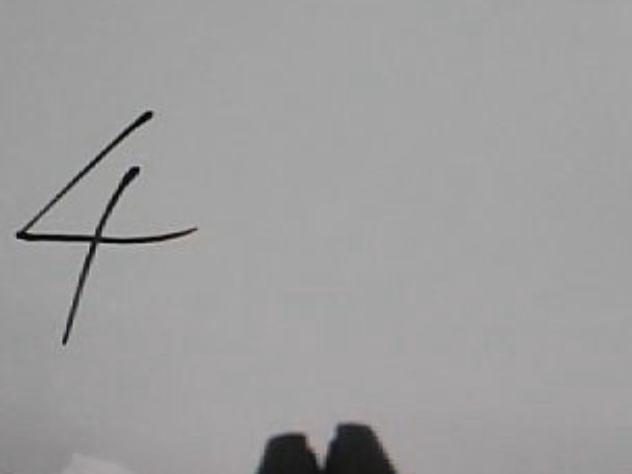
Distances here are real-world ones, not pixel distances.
The estimated distance from the point at (94, 250) to the point at (132, 177) is 3.0 cm.
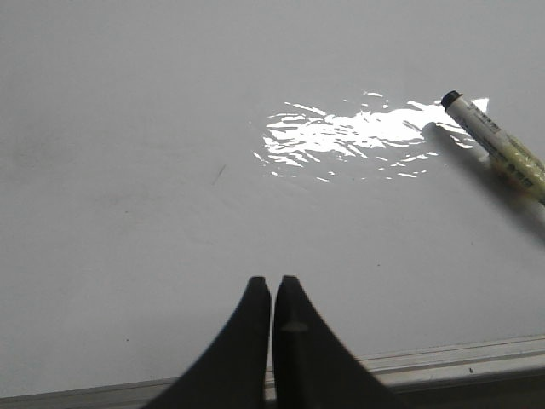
The estimated distance from the point at (290, 12) to the point at (410, 198) is 17.2 cm.
